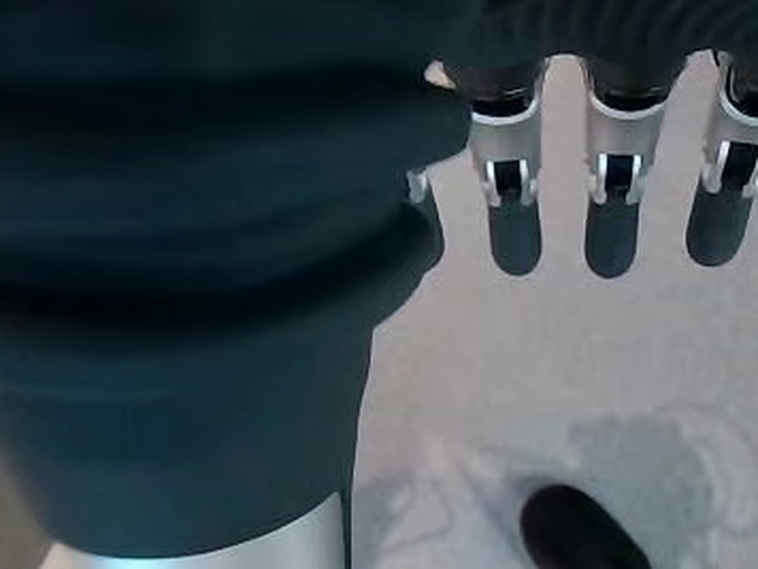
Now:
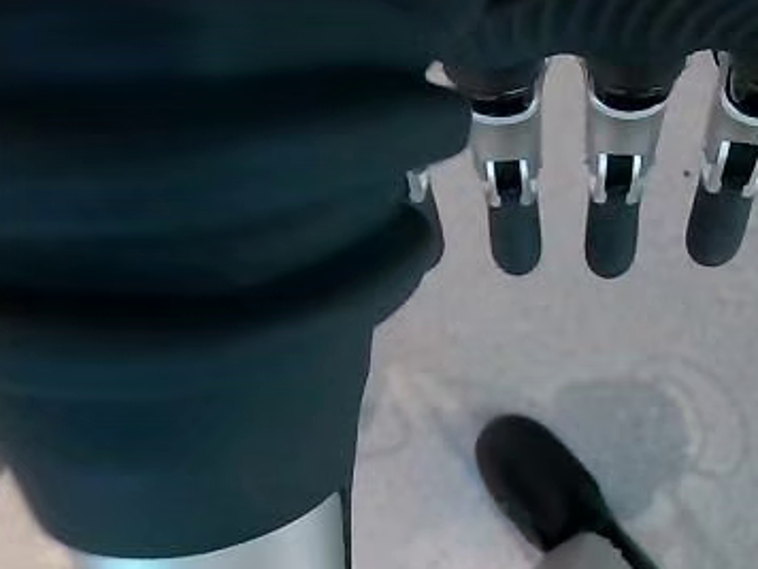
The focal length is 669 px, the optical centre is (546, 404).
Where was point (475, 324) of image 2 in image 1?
[518, 396]
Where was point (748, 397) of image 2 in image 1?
out of view
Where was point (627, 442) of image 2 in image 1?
[674, 513]
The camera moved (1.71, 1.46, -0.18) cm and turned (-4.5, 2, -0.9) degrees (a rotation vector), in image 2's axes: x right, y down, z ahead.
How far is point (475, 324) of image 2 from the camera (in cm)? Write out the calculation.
Same point in image 1: (518, 396)
Lens distortion: small
With the camera's turn undone = (518, 396) rotated by (4.5, -2, 0.9) degrees = (495, 343)
Parallax in x = 495 − 475 = 20 px
Pixels from centre = 495 − 546 = -51 px
Depth = (focal length × move right − pixels from centre × move ahead) / parallax = (669 × 1.71 − (-51) × (-0.18)) / 20 = (1143.99 − 9.18) / 20 = 1134.81 / 20 = 56.7 cm
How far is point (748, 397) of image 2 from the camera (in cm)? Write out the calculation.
Same point in image 1: out of view, so can't triangulate
Depth by eye ≈ 53.3 cm
